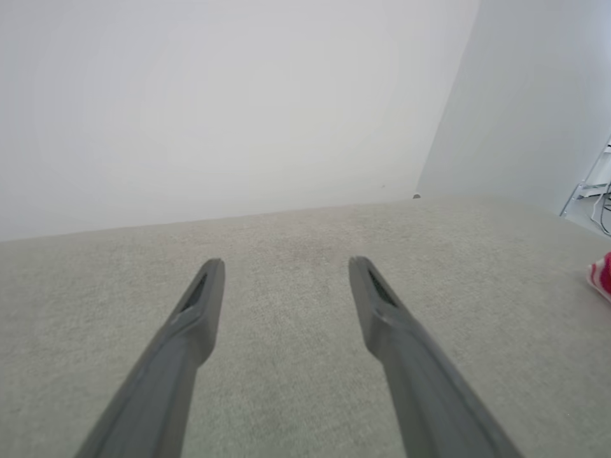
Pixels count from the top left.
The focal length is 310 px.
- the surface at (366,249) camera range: 33 centimetres
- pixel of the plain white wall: (137,114)
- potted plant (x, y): Can't see any potted plant
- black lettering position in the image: Not visible
